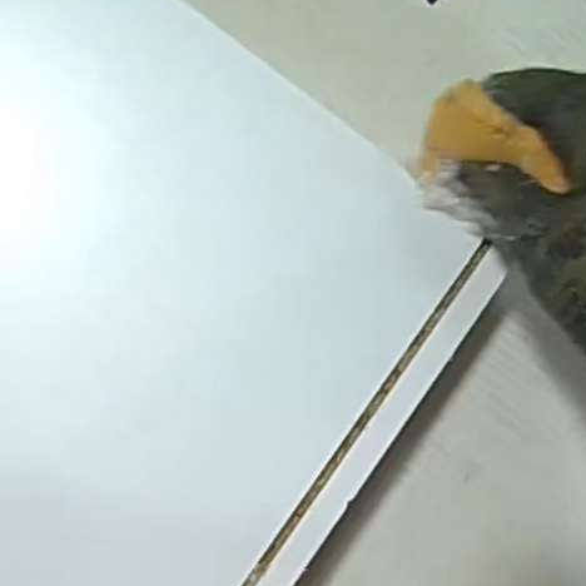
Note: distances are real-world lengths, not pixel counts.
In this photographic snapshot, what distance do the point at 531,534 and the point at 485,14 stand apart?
0.820 feet

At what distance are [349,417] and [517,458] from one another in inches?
3.84

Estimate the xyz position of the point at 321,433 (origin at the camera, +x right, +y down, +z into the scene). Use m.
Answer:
(0.011, 0.056, 0.354)

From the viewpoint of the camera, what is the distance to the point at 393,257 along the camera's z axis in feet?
1.186

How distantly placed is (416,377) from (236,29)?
193mm

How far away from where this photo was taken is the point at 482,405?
40.9cm

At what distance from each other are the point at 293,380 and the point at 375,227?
2.76 inches

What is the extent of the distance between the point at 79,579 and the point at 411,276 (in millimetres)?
175

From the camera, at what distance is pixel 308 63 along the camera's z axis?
42.9 centimetres

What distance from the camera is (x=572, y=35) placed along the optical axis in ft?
1.432

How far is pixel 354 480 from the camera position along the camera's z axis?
0.352 meters

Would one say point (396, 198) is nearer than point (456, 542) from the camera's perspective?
Yes

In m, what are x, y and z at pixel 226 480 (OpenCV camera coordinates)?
(-0.026, 0.073, 0.353)

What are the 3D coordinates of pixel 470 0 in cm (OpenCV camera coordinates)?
(8.8, -14.5, 43.7)

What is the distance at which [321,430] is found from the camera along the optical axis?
1.161 ft

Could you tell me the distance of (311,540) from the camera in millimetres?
349

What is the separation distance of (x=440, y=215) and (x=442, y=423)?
0.336 feet

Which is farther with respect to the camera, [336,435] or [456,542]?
[456,542]

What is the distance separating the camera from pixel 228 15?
43.1cm

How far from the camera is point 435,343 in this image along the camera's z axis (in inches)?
14.16
